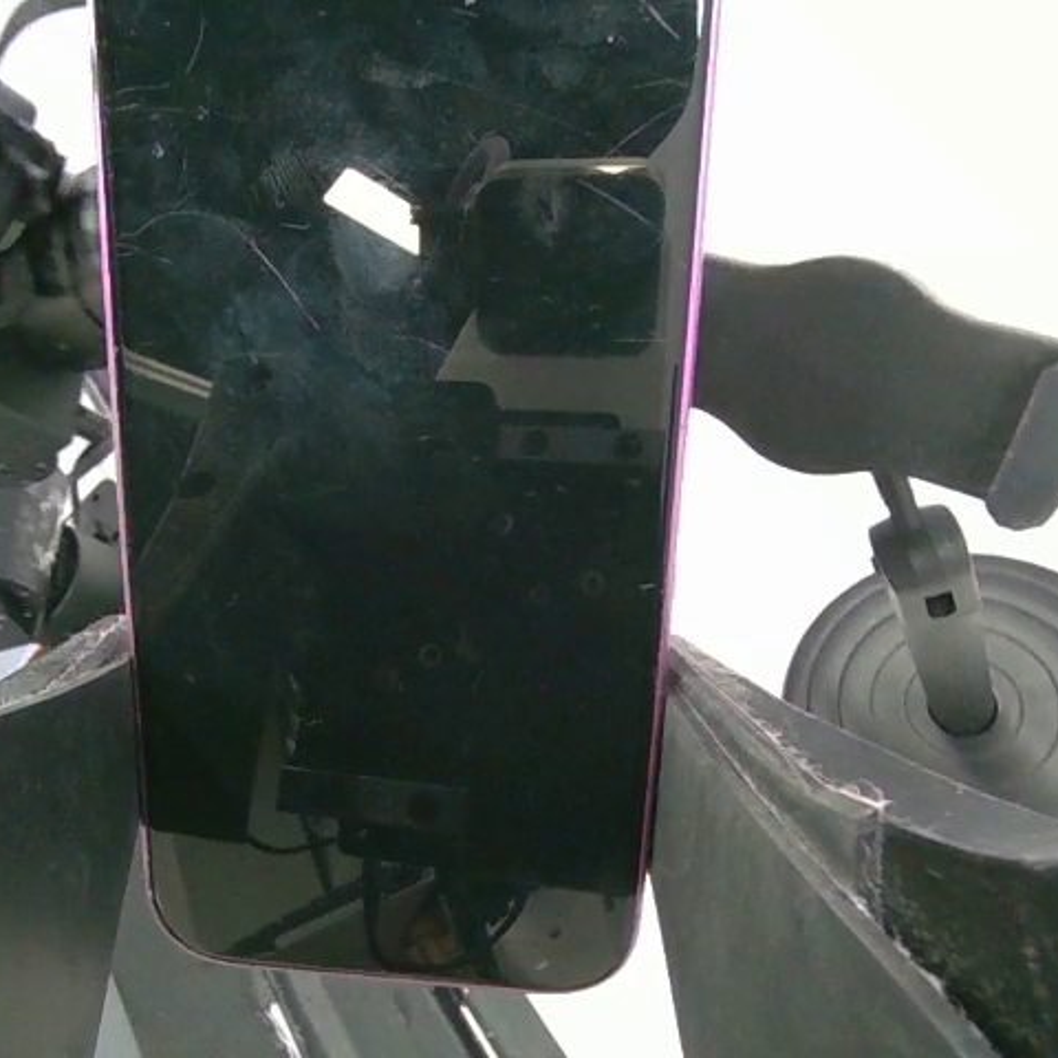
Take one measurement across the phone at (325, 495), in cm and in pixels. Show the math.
True span ~ 6.6 cm
Edge pixels: (122, 495), (675, 495)
Span in the image = 675 - 122 = 553 px
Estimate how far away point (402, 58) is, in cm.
9.8
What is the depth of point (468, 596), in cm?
11.5
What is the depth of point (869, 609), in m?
0.336
